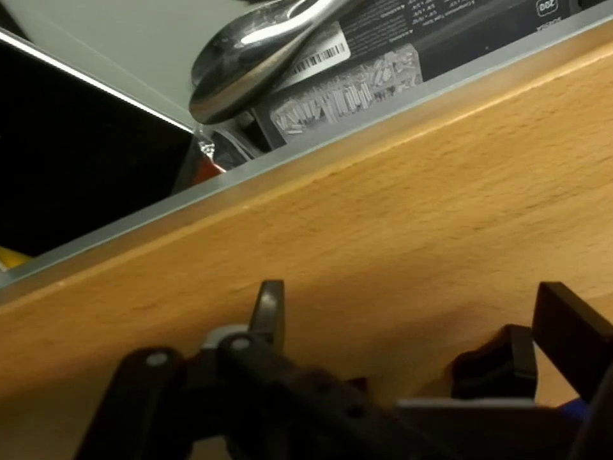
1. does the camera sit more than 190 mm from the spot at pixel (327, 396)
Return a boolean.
false
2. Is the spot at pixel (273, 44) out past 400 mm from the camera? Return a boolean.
false
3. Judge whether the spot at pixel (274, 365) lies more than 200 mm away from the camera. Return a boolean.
false
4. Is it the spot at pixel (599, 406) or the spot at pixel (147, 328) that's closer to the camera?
spot at pixel (599, 406)
